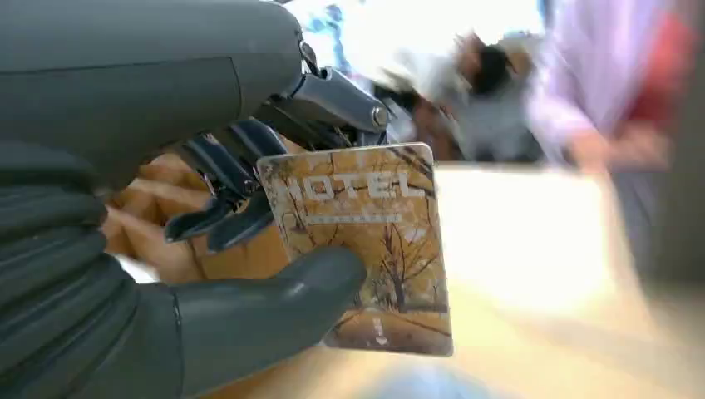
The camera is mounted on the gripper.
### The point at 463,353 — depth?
Roughly 7.3 inches from the viewpoint.

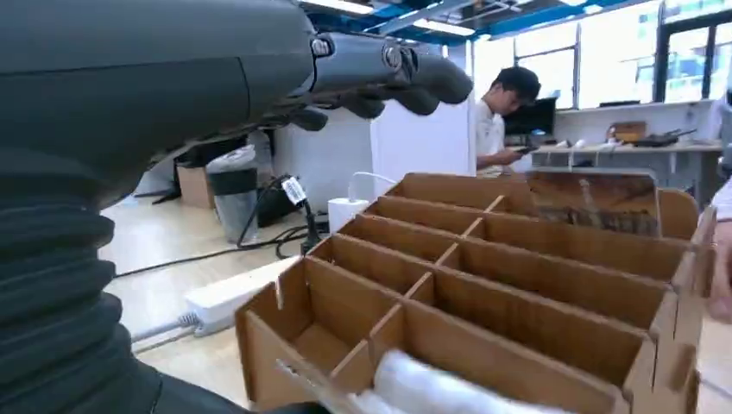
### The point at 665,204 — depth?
Roughly 6.7 inches from the viewpoint.

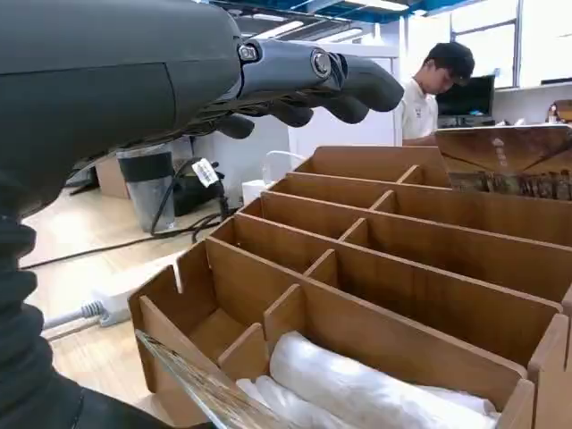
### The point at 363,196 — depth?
Roughly 8.8 inches from the viewpoint.

